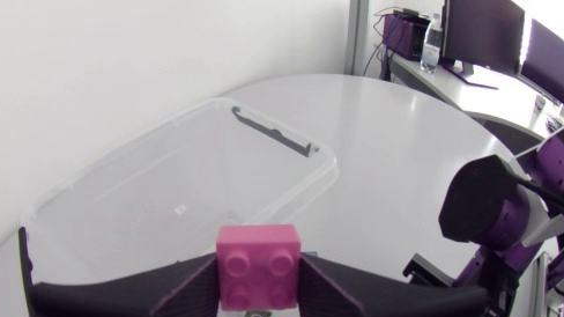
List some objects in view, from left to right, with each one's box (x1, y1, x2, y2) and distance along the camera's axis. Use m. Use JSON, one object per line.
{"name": "clear plastic container", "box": [23, 98, 337, 283], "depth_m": 0.327}
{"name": "clear plastic bottle", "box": [421, 13, 444, 74], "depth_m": 0.789}

